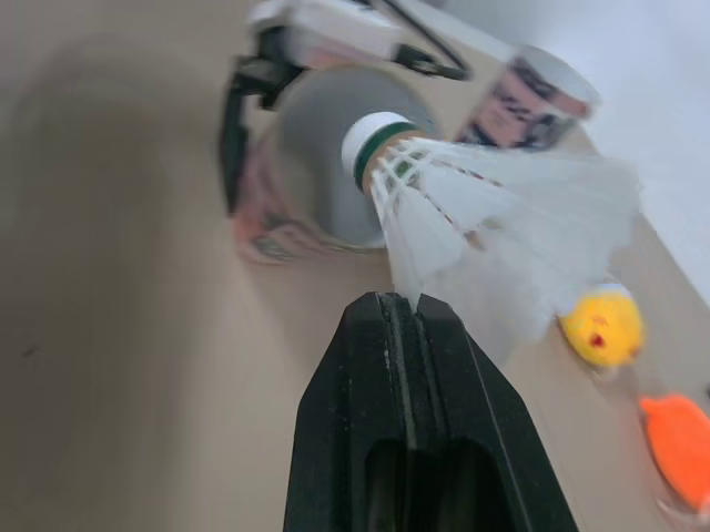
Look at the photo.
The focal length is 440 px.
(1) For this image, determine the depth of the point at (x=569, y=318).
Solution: The z-distance from the camera to the point at (x=569, y=318) is 14.3 in.
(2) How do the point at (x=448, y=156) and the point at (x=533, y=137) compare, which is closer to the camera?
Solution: Between the point at (x=448, y=156) and the point at (x=533, y=137), the one more in the foreground is the point at (x=448, y=156).
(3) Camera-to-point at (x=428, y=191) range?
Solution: The photo places the point at (x=428, y=191) at a depth of 4.0 in.
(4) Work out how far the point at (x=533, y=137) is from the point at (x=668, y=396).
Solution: The real-world distance between the point at (x=533, y=137) and the point at (x=668, y=396) is approximately 10.7 in.
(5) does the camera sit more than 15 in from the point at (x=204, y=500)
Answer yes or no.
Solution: no
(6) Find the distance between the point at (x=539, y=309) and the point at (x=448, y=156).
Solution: The distance from the point at (x=539, y=309) to the point at (x=448, y=156) is 1.8 in.
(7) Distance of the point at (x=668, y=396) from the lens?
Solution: The point at (x=668, y=396) appears at a camera distance of 15.2 in.
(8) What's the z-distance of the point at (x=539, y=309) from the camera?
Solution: Measured from the camera, the point at (x=539, y=309) is 4.3 in away.
